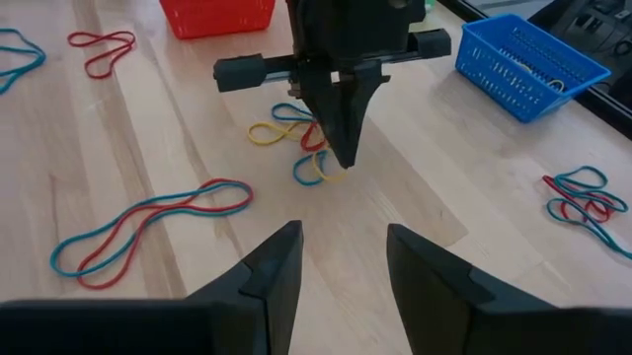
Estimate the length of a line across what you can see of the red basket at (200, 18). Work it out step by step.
True size ≈ 12.9 cm
Edges: (168, 19), (270, 19)
Size in the image = 270 - 168 = 102 px
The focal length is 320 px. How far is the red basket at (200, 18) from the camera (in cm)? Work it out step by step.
Distance = focal length * true size / size in the image = 320 * 12.9 / 102 = 40.5 cm
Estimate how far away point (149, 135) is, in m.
0.309
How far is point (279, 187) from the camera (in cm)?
29.2
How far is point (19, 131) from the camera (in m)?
0.292
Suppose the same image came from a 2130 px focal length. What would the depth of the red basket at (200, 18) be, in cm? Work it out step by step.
Distance = focal length * true size / size in the image = 2130 * 12.9 / 102 = 269.4 cm
